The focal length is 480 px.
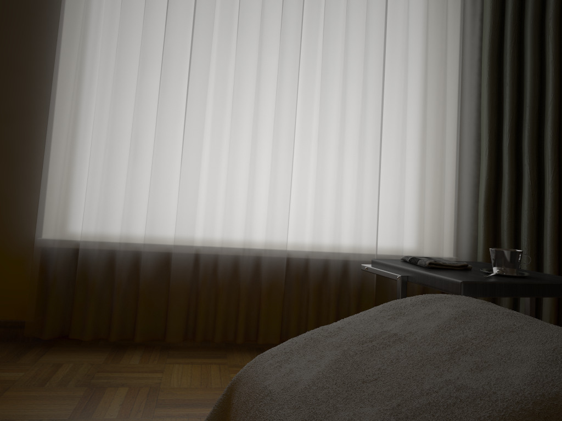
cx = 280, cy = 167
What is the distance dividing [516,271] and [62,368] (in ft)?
5.65

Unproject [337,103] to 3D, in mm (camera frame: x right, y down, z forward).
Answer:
(288, -326, 2482)

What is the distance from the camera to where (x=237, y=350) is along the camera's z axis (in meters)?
2.31

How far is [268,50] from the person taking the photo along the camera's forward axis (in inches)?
96.2

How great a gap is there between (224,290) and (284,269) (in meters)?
0.30

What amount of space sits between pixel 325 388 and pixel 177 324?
5.24 ft

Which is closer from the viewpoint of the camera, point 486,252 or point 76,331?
point 76,331

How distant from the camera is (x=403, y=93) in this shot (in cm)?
251

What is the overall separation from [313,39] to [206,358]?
63.4 inches

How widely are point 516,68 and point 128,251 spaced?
2.09 metres

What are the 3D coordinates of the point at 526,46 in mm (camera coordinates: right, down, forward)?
(1214, -598, 2401)

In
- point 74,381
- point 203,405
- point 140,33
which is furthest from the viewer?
point 140,33

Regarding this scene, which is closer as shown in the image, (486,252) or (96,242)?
(96,242)

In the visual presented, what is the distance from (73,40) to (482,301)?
81.8 inches

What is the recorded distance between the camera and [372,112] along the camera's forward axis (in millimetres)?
2493

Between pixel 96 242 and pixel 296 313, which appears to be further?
pixel 296 313

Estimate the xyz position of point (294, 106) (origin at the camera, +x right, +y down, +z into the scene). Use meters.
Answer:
(0.07, -0.30, 2.42)

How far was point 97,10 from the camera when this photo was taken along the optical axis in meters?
2.32

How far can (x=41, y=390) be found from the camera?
1700mm

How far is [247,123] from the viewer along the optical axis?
7.88 ft

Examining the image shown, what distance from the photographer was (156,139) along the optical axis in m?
2.28

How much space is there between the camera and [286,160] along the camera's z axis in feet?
7.86

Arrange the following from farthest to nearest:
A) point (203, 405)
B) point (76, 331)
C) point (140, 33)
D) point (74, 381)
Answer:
point (140, 33) > point (76, 331) > point (74, 381) > point (203, 405)
